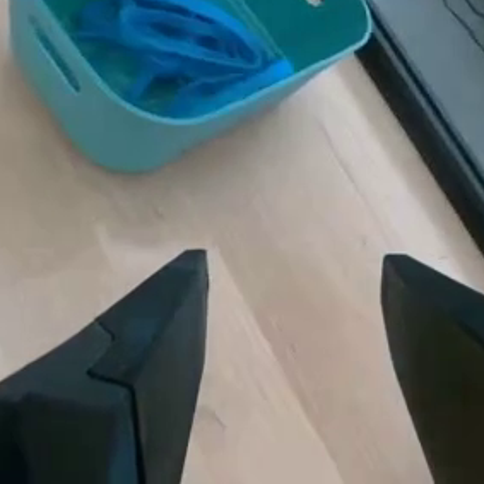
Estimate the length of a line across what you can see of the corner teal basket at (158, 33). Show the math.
Real size ≈ 16.1 cm
Edge pixels: (13, 44), (368, 19)
Size in the image = √((368 − 13)² + (44 − 19)²) = 356 px
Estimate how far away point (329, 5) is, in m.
0.283
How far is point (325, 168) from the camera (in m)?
0.293
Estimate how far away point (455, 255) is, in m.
0.313
